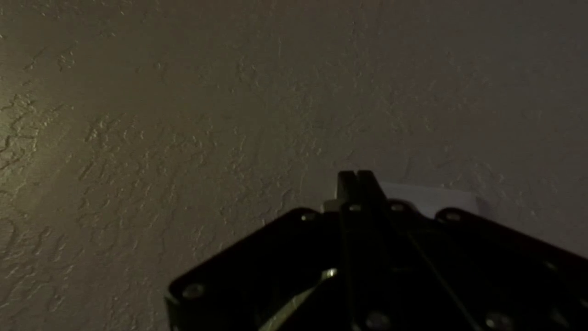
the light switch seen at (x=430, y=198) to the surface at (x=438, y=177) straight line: 17mm
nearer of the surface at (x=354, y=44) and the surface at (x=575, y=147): the surface at (x=575, y=147)
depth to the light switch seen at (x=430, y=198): 197mm
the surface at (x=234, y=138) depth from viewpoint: 226mm
